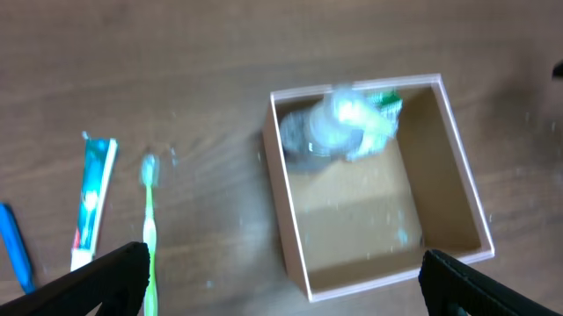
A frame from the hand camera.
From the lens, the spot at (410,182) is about 0.38 meters away.
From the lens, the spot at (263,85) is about 0.38 meters away.
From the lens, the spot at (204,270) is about 0.32 meters away.
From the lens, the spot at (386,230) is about 0.36 meters away.
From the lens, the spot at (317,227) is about 0.35 meters away.
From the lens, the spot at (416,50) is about 0.43 meters away.
